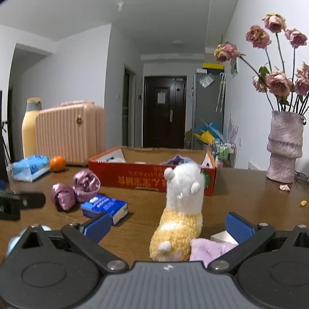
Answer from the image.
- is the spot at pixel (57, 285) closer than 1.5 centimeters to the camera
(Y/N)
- N.
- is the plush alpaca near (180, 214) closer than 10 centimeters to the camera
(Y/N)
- N.
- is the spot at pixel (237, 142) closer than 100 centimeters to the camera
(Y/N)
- N.
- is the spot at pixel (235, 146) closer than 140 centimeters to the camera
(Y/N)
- N.
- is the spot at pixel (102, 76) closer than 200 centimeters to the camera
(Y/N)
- N.
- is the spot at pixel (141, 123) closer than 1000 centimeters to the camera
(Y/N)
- Y.
